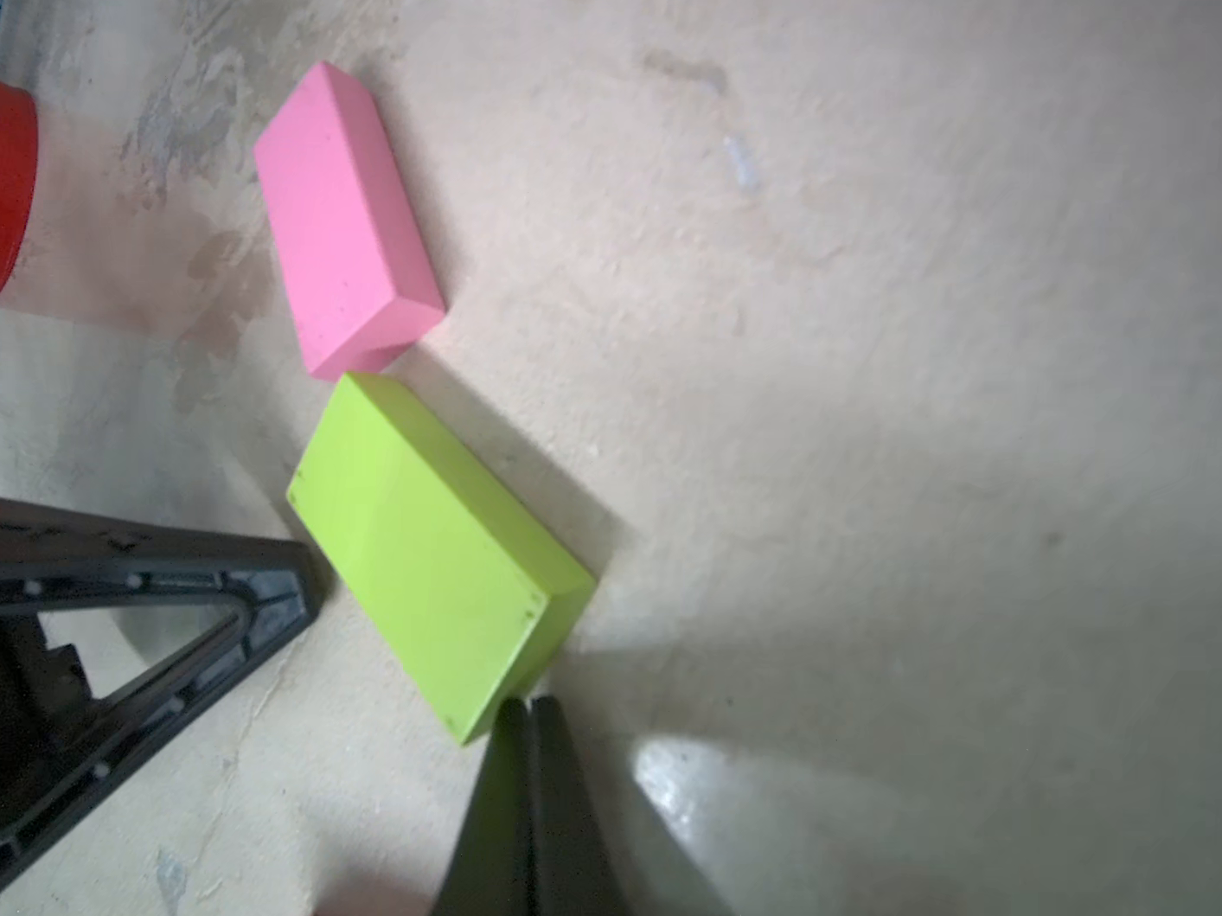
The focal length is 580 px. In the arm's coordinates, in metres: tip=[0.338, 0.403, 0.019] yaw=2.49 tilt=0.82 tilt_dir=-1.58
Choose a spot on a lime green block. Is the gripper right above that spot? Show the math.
Lime green block: at (469, 589)
Spot straight below the gripper: (550, 733)
Gap right in the image ≈ -0.005 m
Gap up in the image ≈ 0.024 m
Image right, in the arm's axes = (cos(yaw), sin(yaw)) = (cos(2.49), sin(2.49)) = (-0.795, 0.606)
Image up, in the arm's axes = (-sin(yaw), cos(yaw)) = (-0.606, -0.795)
Move = gap right × image right + gap up × image up = -0.005 × (-0.795, 0.606) + 0.024 × (-0.606, -0.795) = (-0.011, -0.022) m
Target = tip + move = (0.338, 0.403) + (-0.011, -0.022) = (0.327, 0.381) m
Distance to move = √((-0.011)² + (-0.022)²) = 0.025 m
Lined up (within 0.02 m)? 0.025 ≥ 0.02, so no
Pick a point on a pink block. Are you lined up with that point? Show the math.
Pink block: at (365, 300)
Spot straight below the gripper: (550, 733)
Gap right in the image ≈ -0.031 m
Gap up in the image ≈ 0.072 m
Image right, in the arm's axes = (cos(yaw), sin(yaw)) = (cos(2.49), sin(2.49)) = (-0.795, 0.606)
Image up, in the arm's axes = (-sin(yaw), cos(yaw)) = (-0.606, -0.795)
Move = gap right × image right + gap up × image up = -0.031 × (-0.795, 0.606) + 0.072 × (-0.606, -0.795) = (-0.019, -0.076) m
Target = tip + move = (0.338, 0.403) + (-0.019, -0.076) = (0.319, 0.327) m
Distance to move = √((-0.019)² + (-0.076)²) = 0.078 m
Lined up (within 0.02 m)? 0.078 ≥ 0.02, so no
